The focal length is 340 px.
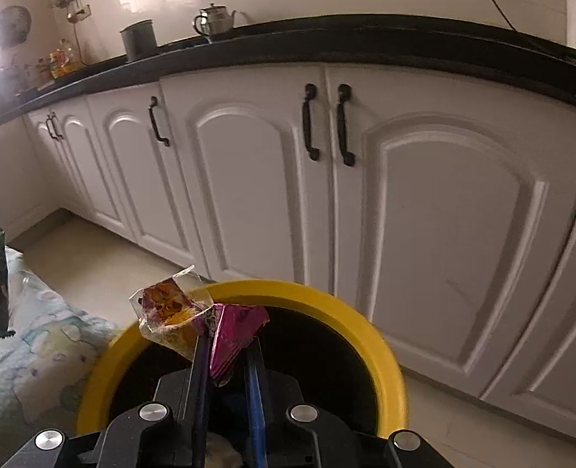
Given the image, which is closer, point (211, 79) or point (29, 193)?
point (211, 79)

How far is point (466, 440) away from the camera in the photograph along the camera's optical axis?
581mm

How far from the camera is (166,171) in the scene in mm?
824

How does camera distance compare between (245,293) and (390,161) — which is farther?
(390,161)

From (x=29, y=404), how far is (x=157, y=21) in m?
1.574

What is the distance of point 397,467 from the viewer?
5.7 centimetres

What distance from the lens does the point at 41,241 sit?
1.480 metres

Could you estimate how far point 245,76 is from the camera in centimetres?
54.0

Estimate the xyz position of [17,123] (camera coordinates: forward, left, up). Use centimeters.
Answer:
(123.9, 132.6, 61.2)

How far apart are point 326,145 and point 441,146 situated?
0.612 ft

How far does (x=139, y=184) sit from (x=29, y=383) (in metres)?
0.835

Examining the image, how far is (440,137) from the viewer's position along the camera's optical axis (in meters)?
0.418

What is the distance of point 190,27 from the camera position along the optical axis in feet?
3.865

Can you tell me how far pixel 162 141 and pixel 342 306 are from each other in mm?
643

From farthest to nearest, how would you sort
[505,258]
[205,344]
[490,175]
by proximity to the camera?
[505,258] → [490,175] → [205,344]

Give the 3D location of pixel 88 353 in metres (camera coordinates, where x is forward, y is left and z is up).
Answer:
(0.250, 0.177, -0.106)

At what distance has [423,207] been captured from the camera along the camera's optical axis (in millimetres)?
488

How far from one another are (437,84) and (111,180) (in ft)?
3.368

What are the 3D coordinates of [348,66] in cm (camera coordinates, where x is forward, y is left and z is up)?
(43.5, -9.5, 23.7)

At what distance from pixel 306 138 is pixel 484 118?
0.274 m

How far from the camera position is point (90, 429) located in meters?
0.207

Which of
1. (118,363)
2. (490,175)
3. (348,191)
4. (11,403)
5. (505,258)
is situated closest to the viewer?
(11,403)

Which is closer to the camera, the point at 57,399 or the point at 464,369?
the point at 57,399
